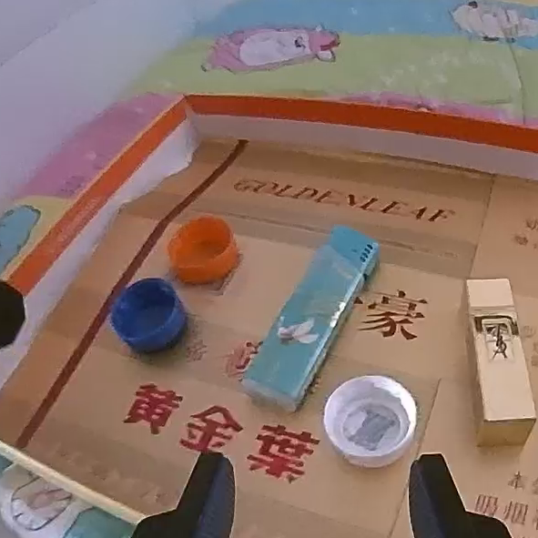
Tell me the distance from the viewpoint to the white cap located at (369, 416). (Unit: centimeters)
Approximately 18.9 centimeters
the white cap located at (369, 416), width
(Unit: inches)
Approximately 1.2 inches
